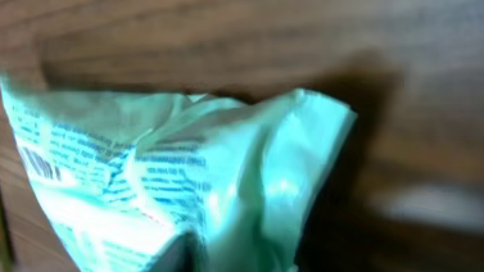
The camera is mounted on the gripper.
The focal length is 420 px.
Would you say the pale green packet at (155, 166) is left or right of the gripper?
Left.
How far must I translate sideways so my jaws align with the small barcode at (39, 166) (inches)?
Approximately 2.6 in to the left.
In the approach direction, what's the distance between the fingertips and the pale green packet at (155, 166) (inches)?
About 0.4 in, forward only.
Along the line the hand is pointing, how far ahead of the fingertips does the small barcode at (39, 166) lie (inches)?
1.8 in.
